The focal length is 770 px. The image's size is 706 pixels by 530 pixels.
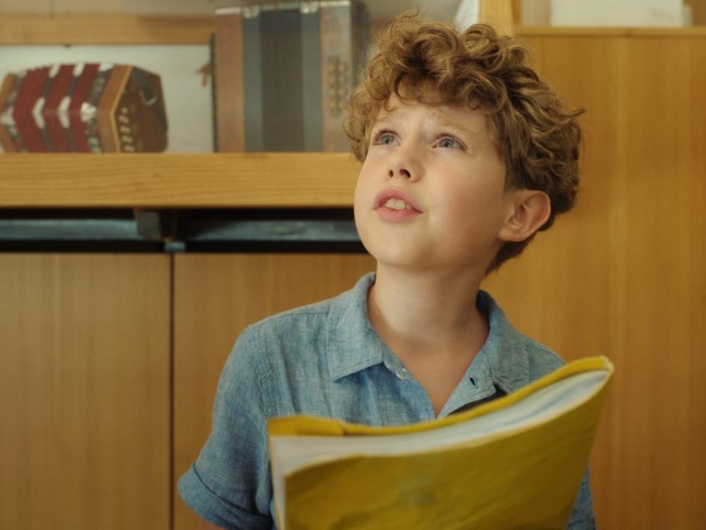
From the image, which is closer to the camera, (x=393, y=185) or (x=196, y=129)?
(x=393, y=185)

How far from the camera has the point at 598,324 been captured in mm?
1264

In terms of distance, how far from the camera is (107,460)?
4.54 feet

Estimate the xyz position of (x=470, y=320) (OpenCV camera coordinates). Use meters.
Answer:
(0.14, 0.07, 0.91)

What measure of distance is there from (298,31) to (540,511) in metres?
0.95

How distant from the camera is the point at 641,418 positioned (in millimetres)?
1268

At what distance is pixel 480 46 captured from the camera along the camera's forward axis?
88 centimetres

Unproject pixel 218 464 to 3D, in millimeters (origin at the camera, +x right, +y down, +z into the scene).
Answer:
(-144, 213, 822)

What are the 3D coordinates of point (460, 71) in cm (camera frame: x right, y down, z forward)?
(12, -21, 84)

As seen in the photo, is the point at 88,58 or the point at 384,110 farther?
the point at 88,58

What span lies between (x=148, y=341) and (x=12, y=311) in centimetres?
26

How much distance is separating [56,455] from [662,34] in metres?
1.28

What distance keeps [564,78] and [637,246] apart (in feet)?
0.99

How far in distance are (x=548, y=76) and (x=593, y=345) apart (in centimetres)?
45

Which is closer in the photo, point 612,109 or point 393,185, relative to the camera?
point 393,185

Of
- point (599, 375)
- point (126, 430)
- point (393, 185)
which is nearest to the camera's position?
point (599, 375)

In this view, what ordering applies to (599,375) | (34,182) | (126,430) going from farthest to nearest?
(126,430) > (34,182) > (599,375)

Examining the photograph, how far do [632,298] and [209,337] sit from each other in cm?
73

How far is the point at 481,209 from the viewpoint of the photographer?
2.73 feet

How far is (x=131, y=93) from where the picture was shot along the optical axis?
1.35 m

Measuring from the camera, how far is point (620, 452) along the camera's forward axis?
127 centimetres

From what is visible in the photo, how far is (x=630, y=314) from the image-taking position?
49.8 inches

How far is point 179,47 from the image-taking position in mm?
1388
